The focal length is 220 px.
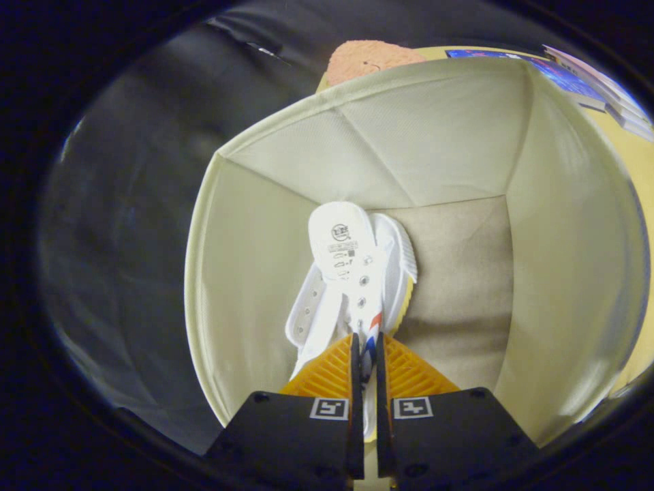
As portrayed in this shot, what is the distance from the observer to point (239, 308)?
6.36 inches

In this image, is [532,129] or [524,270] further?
[524,270]

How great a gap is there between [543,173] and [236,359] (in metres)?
0.260

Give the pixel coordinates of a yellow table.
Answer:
(650, 178)

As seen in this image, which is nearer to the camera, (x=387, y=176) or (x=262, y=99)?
(x=387, y=176)

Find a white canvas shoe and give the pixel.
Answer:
(350, 273)

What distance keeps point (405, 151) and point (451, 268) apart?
0.140 meters

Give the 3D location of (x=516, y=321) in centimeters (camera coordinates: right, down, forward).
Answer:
(16.8, 8.0, 13.6)

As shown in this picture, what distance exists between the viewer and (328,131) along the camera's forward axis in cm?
12.2

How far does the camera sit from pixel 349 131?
12.0 centimetres

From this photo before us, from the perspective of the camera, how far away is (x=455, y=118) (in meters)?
0.090

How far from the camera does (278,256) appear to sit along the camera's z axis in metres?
0.199

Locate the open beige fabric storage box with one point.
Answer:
[447, 136]

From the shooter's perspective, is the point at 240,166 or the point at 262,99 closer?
the point at 240,166

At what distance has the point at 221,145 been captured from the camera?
39.5 centimetres

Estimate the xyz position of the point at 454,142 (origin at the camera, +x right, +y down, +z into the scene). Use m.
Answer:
(0.077, -0.078, 0.112)

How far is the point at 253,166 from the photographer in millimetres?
164

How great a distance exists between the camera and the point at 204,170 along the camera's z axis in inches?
14.66

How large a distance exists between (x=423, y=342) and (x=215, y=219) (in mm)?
243

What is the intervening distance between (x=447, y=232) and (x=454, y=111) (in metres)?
0.147
